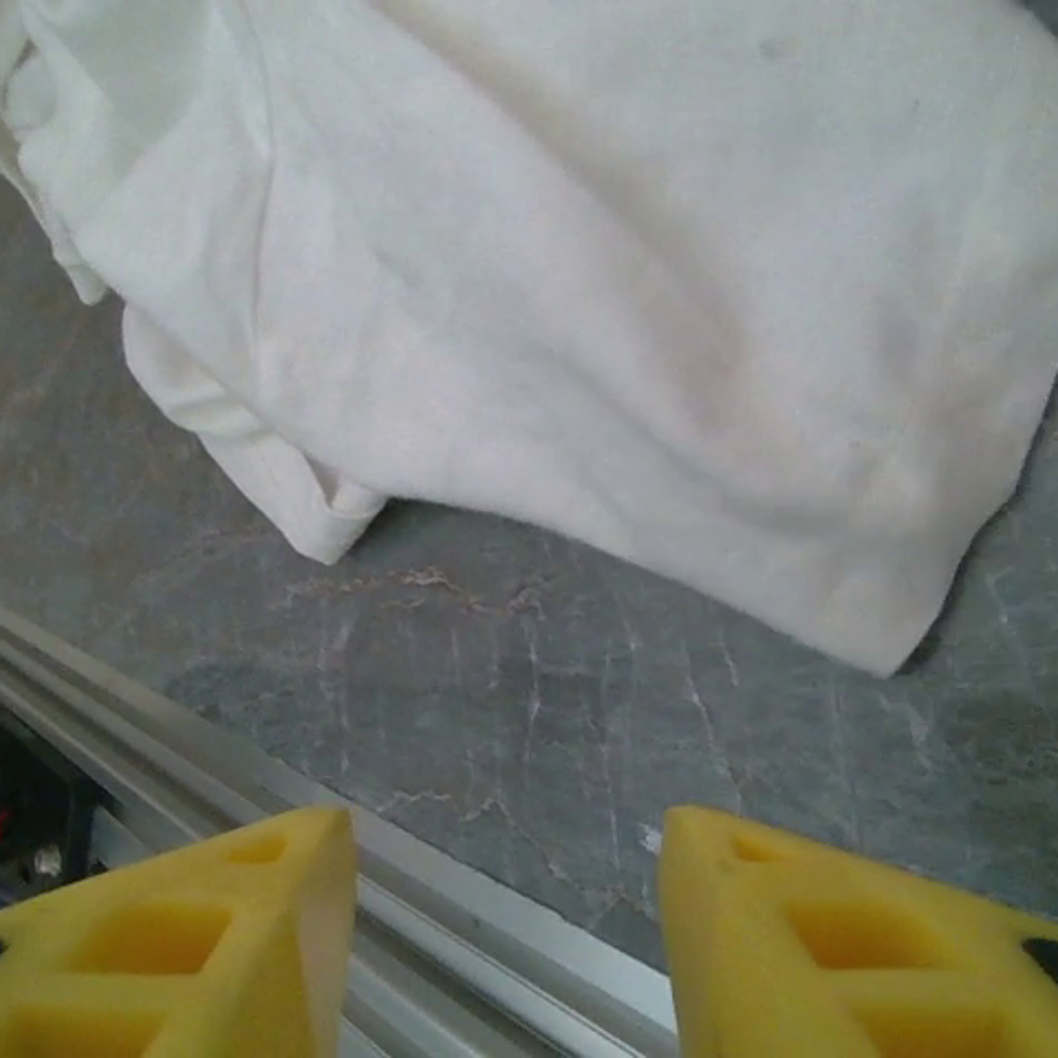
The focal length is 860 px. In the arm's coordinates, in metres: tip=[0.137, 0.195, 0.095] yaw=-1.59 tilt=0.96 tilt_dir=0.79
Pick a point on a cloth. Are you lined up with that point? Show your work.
Cloth: at (699, 287)
Going straight down, the gripper lands at: (845, 770)
Error right in the image: about -0.009 m
Error up in the image: about 0.083 m
Image right, in the arm's axes = (cos(yaw), sin(yaw)) = (cos(-1.59), sin(-1.59)) = (-0.019, -1.000)
Image up, in the arm's axes = (-sin(yaw), cos(yaw)) = (1.000, -0.019)
Move = error right * image right + error up * image up = -0.009 * (-0.019, -1.000) + 0.083 * (1.000, -0.019) = (0.083, 0.007) m
Target = tip + move = (0.137, 0.195) + (0.083, 0.007) = (0.220, 0.202) m
Distance to move = sqrt(0.083^2 + 0.007^2) = 0.083 m
Lined up (within 0.02 m)? 0.083 >= 0.02, so no
